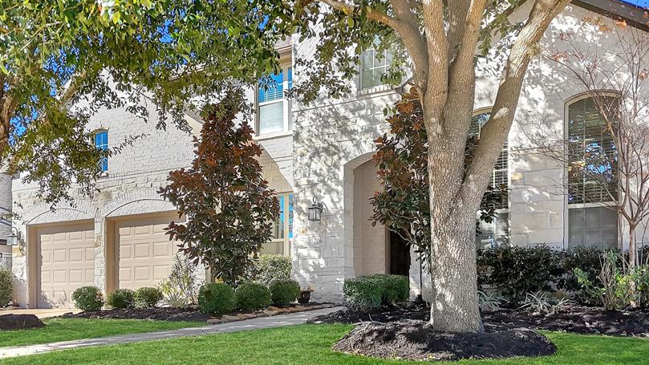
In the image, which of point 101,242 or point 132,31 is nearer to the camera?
point 132,31

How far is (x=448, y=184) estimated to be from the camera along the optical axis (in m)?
6.88

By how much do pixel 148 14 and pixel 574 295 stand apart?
7164mm

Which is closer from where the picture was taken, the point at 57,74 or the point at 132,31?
the point at 132,31

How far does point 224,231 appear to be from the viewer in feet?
39.6

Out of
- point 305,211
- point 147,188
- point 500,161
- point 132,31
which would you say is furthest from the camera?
point 147,188

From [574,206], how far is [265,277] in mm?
6770

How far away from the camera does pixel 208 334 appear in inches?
340

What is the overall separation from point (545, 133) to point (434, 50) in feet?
15.0

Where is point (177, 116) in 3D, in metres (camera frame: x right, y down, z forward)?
(-2.82, -1.26, 12.71)

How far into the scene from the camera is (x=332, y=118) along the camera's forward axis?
13276 millimetres

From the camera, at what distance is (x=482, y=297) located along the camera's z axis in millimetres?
9686

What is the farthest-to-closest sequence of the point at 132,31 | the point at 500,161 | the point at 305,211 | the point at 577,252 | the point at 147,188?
1. the point at 147,188
2. the point at 305,211
3. the point at 500,161
4. the point at 577,252
5. the point at 132,31

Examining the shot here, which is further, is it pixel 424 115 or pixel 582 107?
pixel 582 107

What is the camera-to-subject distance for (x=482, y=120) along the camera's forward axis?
1149 centimetres

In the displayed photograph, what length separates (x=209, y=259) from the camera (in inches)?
473

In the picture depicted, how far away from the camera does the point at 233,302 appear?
1131cm

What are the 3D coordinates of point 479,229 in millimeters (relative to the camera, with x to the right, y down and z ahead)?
(2625, 802, 11175)

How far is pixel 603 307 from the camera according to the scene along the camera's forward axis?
8908 millimetres

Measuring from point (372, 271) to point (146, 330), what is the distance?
5.43 meters

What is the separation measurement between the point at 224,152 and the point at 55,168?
10.4 ft

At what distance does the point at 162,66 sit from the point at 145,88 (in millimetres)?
3955

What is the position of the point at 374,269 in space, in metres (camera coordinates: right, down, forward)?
(1.04, 1.81, 13.82)
